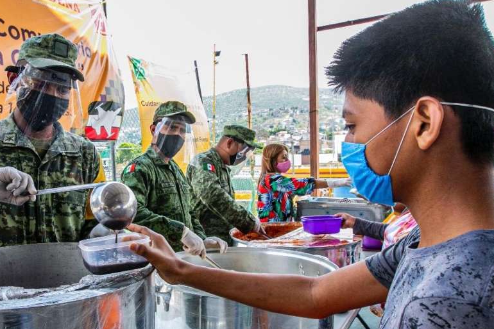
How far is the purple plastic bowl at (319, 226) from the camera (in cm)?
250.8
